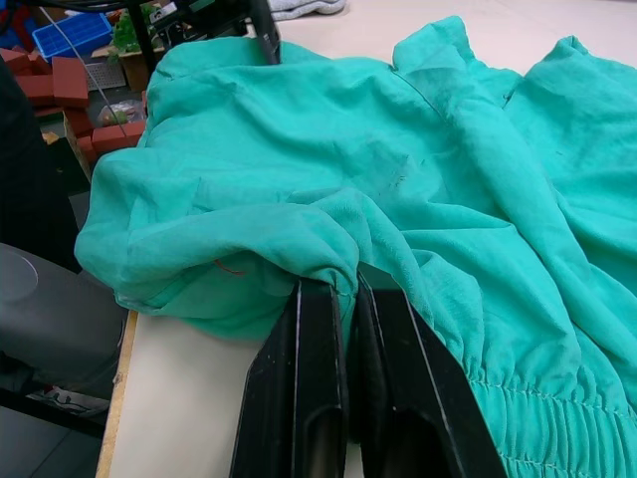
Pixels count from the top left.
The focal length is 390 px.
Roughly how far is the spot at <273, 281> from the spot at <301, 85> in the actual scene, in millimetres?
188 millimeters
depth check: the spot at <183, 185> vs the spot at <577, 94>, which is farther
the spot at <577, 94>
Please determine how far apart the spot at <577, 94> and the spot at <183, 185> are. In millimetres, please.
243 millimeters
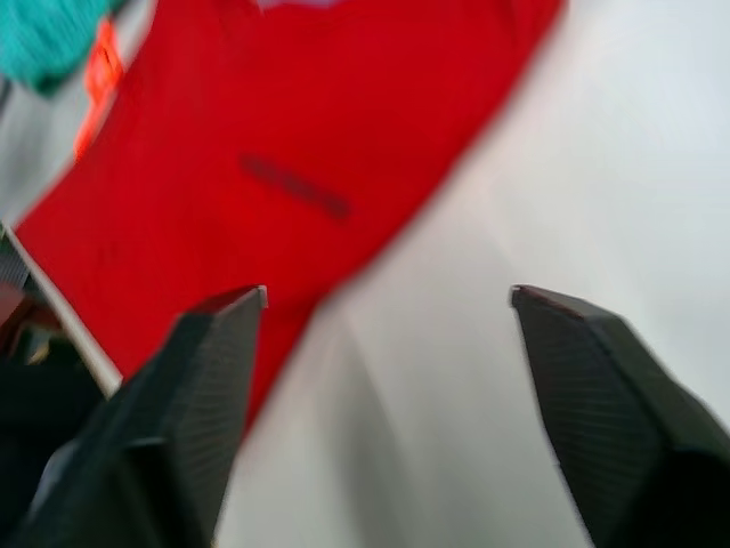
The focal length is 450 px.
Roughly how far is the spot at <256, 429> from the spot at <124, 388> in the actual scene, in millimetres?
125 millimeters
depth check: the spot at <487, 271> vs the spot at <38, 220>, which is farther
the spot at <38, 220>
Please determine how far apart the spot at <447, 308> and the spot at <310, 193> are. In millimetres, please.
72 millimeters
